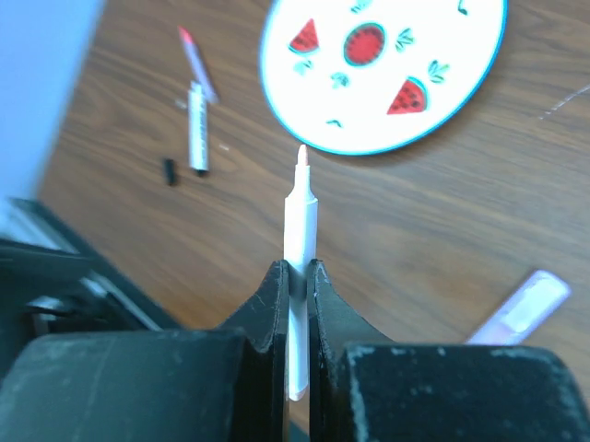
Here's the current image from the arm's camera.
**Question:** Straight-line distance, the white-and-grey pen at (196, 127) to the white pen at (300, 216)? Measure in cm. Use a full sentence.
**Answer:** The distance separating the white-and-grey pen at (196, 127) and the white pen at (300, 216) is roughly 30.0 cm.

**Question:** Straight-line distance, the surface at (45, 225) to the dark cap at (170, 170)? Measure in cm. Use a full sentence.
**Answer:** The distance separating the surface at (45, 225) and the dark cap at (170, 170) is roughly 26.4 cm.

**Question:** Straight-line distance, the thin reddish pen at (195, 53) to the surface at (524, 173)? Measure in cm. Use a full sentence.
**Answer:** The distance separating the thin reddish pen at (195, 53) and the surface at (524, 173) is roughly 35.1 cm.

